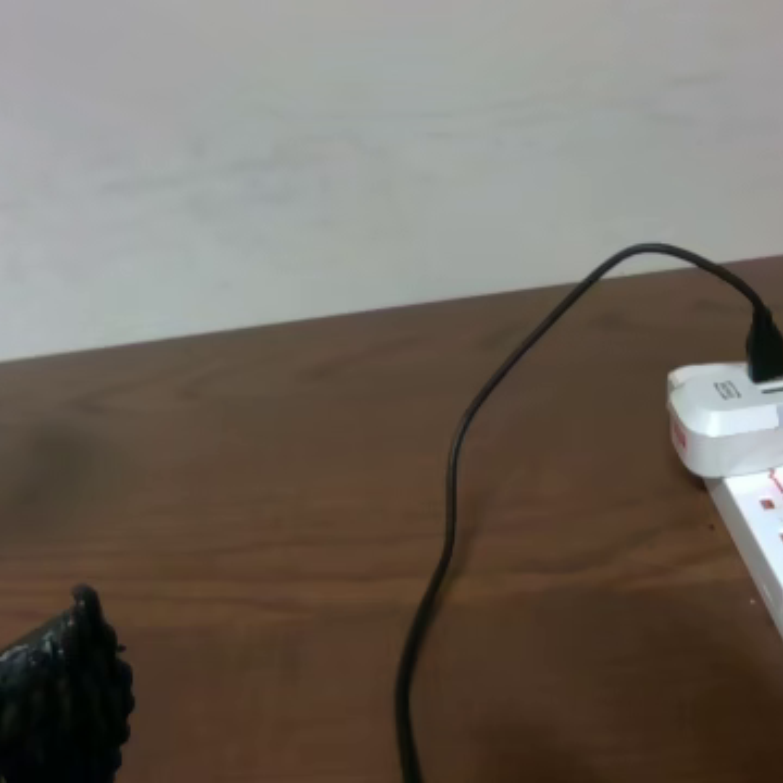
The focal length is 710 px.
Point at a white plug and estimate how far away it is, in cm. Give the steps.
Location: (744, 425)
Edges: (749, 377), (749, 473)
Size in pixels = 473 - 377 = 96 px
True size: about 4.5 cm
Depth = focal length * true size / size in pixels = 710 * 4.5 / 96 = 33.3 cm
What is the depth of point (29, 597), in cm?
37.6
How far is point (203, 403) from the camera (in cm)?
53.2
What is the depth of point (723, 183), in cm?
56.6
